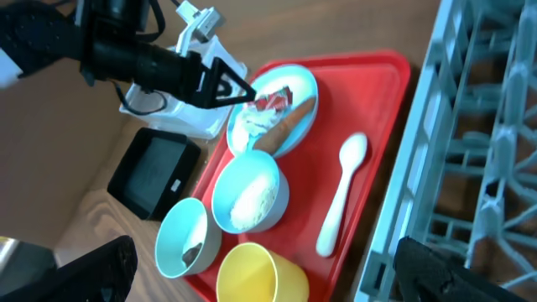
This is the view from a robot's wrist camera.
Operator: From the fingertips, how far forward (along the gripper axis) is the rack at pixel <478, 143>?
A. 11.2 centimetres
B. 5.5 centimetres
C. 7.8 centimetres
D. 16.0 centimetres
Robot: D. 16.0 centimetres
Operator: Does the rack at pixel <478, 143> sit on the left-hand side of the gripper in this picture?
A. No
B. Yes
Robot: A. No
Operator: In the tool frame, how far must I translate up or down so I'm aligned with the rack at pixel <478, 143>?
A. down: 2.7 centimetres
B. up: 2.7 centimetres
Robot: A. down: 2.7 centimetres
